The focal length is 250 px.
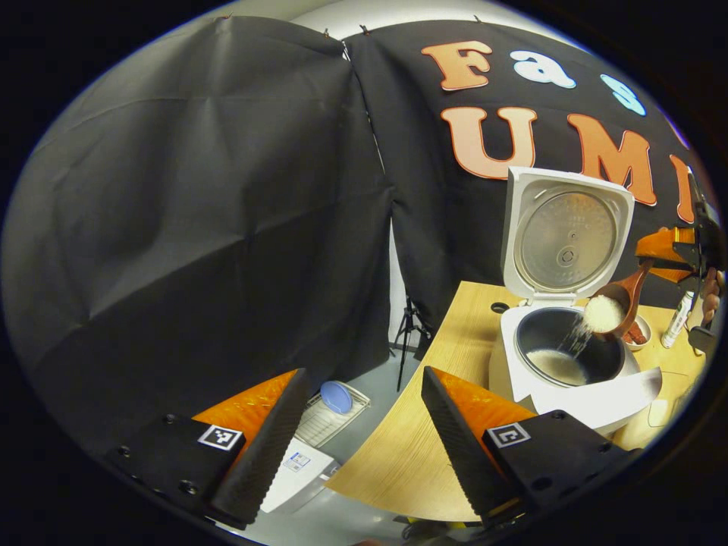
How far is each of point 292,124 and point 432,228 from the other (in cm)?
67.6

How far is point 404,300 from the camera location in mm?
1182

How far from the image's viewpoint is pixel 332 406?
105.6 centimetres

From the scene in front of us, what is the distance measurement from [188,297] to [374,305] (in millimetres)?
833

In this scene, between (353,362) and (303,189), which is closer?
(303,189)

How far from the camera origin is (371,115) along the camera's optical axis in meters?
0.764

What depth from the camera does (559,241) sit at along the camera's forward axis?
28.5 centimetres

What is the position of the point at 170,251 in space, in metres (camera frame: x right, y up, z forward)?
(-0.309, 0.041, 0.295)

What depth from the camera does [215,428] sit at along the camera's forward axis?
0.195 ft

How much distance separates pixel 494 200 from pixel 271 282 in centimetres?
75.0

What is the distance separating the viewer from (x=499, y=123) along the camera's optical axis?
0.553 metres

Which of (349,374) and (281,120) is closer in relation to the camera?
(281,120)

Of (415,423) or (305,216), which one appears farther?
(305,216)

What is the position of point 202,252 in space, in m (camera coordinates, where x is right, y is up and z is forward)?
(-0.275, 0.042, 0.347)

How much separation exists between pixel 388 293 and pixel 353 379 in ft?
2.121

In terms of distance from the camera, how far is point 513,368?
24.6 cm

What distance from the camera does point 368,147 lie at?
2.560ft

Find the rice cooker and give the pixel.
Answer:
[576,378]
